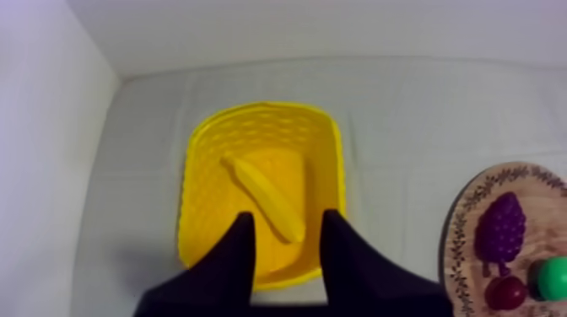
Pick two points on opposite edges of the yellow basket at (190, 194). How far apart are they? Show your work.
True span: about 19.3 cm
Edge pixels: (181, 189), (345, 202)
Span in the image = sqrt((345 - 181)^2 + (202 - 189)^2) = 165 px
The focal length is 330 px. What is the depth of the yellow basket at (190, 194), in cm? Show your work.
Distance from the camera = focal length * true span / span in the image = 330 * 19.3 / 165 = 38.6 cm
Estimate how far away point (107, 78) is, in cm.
58.2
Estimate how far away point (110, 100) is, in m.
0.595
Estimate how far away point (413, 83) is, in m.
0.551
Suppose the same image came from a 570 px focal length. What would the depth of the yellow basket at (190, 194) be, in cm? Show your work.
Distance from the camera = focal length * true span / span in the image = 570 * 19.3 / 165 = 66.7 cm
